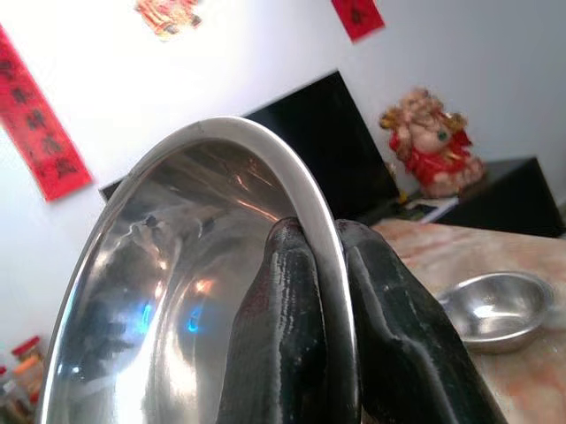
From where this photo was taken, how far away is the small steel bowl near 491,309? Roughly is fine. The small steel bowl near 491,309 sits about 16 in away.
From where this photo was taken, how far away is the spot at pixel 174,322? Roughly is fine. The spot at pixel 174,322 sits about 7 in away.
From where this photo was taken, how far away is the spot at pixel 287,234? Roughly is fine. The spot at pixel 287,234 sits about 3 in away.
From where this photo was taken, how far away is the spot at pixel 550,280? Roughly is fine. The spot at pixel 550,280 sits about 17 in away.
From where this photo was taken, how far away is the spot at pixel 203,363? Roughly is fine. The spot at pixel 203,363 sits about 6 in away.
